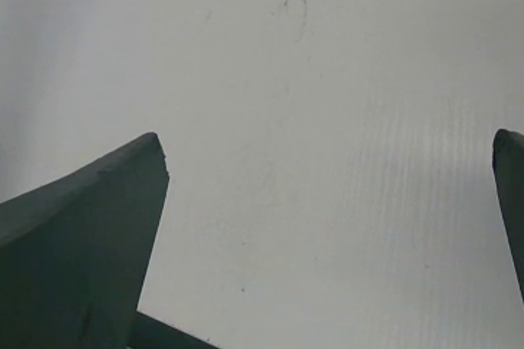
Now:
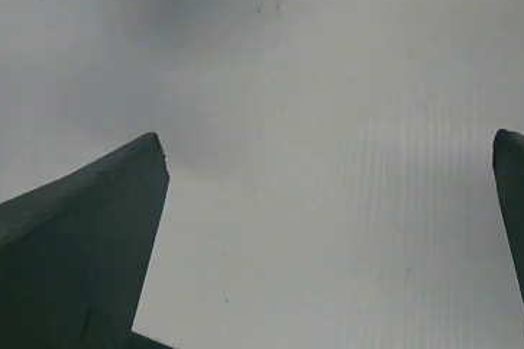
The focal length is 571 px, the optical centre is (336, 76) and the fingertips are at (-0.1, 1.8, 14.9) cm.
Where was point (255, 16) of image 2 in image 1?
[281, 10]
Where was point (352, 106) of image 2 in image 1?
[375, 102]
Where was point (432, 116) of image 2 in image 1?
[456, 115]
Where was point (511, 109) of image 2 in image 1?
out of view
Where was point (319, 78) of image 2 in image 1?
[343, 74]
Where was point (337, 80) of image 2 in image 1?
[362, 75]
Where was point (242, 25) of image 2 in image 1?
[267, 18]
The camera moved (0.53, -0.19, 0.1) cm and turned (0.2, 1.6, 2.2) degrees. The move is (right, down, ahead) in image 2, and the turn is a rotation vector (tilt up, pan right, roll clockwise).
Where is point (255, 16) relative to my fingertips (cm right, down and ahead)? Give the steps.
In image 1: (281, 10)
Lens distortion: small
Without the rotation = (281, 10) rotated by (-0.2, -1.6, -2.2) degrees = (262, 14)
Disparity in x = 262 - 255 = 7 px, too small to triangulate
Estimated depth ~ 38.7 cm
Right of the camera = (x - centre x) * depth / focal length = (255 - 336) * 38.7 / 571 = -5.5 cm
Down from the camera = (y - centre y) * depth / focal length = (16 - 76) * 38.7 / 571 = -4.1 cm
From the fingertips = (right, down, depth) - fingertips = (-5.5, -4.1, 38.7) - (-0.1, 1.8, 14.9) = (-5.4, -5.9, 23.8) cm
Between the fingers? no
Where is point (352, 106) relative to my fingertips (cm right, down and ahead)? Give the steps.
In image 1: (375, 102)
Lens distortion: small
Without the rotation = (375, 102) rotated by (-0.2, -1.6, -2.2) degrees = (360, 103)
Disparity in x = 360 - 352 = 8 px, too small to triangulate
Estimated depth ~ 33.0 cm
Right of the camera = (x - centre x) * depth / focal length = (352 - 336) * 33.0 / 571 = 0.9 cm
Down from the camera = (y - centre y) * depth / focal length = (106 - 76) * 33.0 / 571 = 1.7 cm
From the fingertips = (right, down, depth) - fingertips = (0.9, 1.7, 33.0) - (-0.1, 1.8, 14.9) = (1.0, -0.1, 18.1) cm
Between the fingers? no
